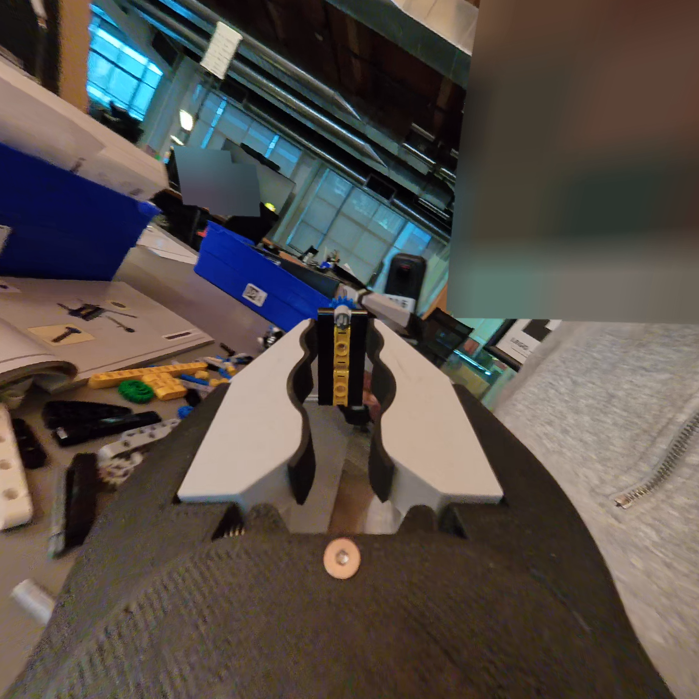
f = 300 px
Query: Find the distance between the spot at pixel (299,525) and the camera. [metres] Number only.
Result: 0.201
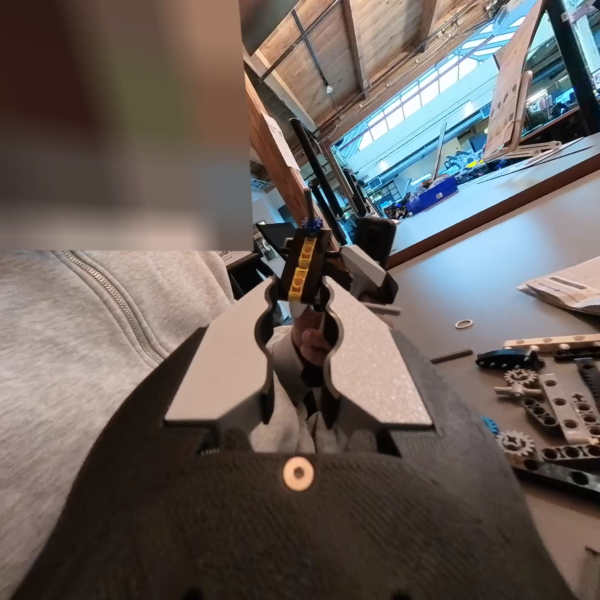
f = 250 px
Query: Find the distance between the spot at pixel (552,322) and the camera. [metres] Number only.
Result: 0.210
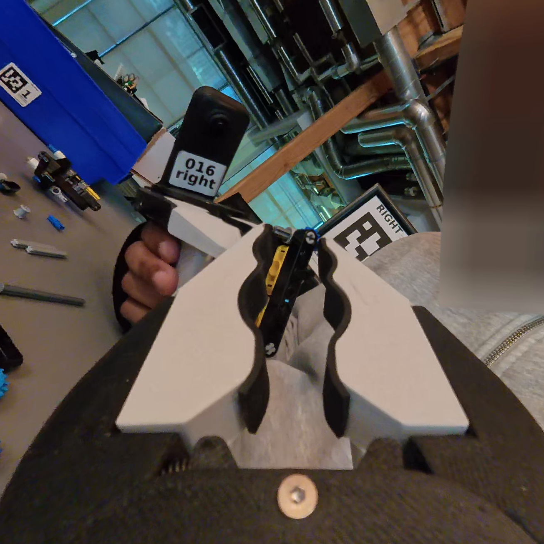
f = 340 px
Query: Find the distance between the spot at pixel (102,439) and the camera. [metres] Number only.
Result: 0.065
